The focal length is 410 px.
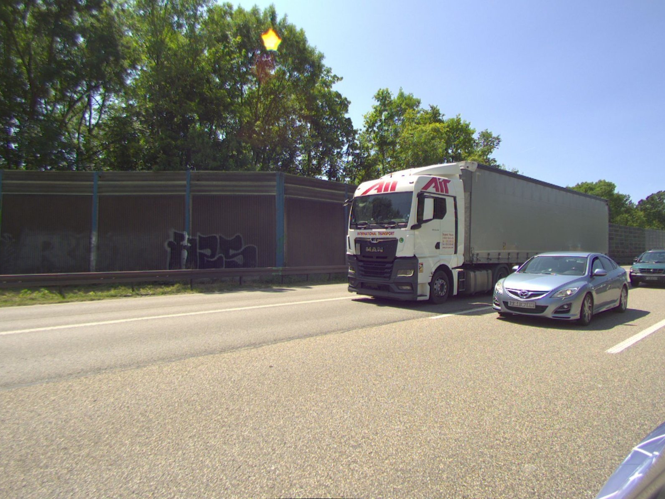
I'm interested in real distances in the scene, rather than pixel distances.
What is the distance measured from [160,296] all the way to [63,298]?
8.26ft

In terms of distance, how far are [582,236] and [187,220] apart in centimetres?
1750

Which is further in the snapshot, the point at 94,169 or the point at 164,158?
the point at 94,169

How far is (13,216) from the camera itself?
17.1 meters

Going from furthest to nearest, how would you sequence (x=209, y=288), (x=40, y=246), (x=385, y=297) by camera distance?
(x=40, y=246) → (x=209, y=288) → (x=385, y=297)

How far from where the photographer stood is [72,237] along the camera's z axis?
57.0 ft

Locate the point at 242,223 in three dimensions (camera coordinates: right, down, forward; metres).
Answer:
(-4.01, -1.09, 18.23)

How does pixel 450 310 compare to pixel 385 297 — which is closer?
pixel 450 310

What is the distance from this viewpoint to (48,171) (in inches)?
688

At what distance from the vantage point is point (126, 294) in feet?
40.7

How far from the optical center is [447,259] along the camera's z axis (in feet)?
38.1

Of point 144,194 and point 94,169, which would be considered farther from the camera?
point 94,169

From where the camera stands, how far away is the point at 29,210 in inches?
677

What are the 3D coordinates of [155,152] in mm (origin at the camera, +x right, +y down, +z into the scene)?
(-8276, -4352, 18871)

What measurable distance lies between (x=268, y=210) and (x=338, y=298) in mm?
7382

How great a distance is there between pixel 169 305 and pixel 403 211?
25.0ft

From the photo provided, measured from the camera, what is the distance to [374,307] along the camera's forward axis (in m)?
10.7

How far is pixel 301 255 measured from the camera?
756 inches

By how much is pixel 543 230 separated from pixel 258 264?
37.8ft

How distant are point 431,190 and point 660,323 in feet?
18.1

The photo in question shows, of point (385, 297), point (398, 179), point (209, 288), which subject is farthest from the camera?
point (209, 288)

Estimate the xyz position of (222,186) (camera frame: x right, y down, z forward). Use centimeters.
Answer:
(-495, -271, 1826)

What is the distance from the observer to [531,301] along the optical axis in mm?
8474
